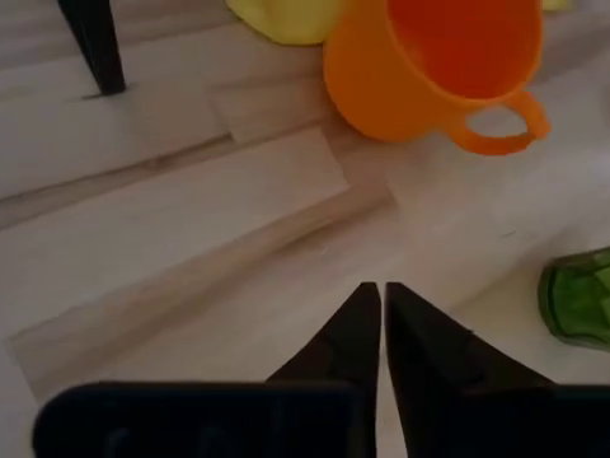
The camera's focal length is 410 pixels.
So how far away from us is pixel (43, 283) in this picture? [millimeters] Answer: approximately 189 mm
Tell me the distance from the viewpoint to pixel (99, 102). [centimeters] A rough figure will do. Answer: approximately 21 cm
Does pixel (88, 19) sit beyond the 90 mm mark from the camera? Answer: yes
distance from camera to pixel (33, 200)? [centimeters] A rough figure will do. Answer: approximately 19 cm
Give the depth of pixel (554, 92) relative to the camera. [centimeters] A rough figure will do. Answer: approximately 32 cm
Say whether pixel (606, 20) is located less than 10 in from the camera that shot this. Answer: no
